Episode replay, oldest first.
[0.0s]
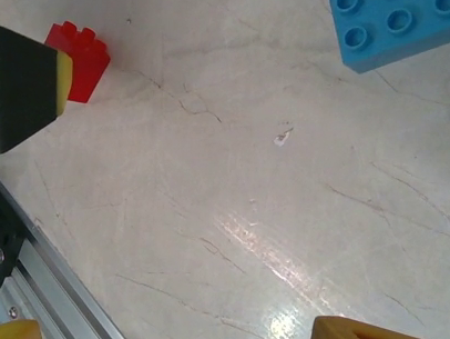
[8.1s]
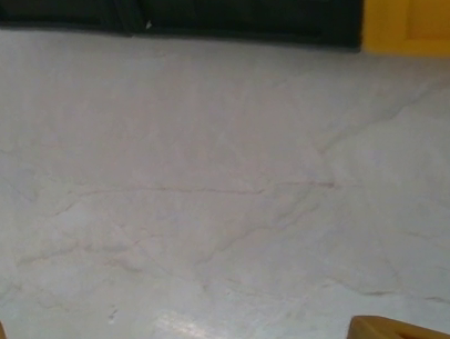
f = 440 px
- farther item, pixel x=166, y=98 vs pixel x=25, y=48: pixel x=25, y=48
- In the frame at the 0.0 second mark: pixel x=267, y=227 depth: 8.8 inches
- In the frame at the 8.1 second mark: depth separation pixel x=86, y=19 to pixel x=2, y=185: 3.1 inches
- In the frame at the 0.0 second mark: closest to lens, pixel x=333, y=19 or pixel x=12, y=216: pixel x=333, y=19
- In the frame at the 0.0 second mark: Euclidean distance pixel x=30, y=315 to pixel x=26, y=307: 0.3 inches
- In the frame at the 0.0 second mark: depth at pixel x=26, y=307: 13.4 inches
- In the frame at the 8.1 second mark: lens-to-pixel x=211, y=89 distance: 9.7 inches
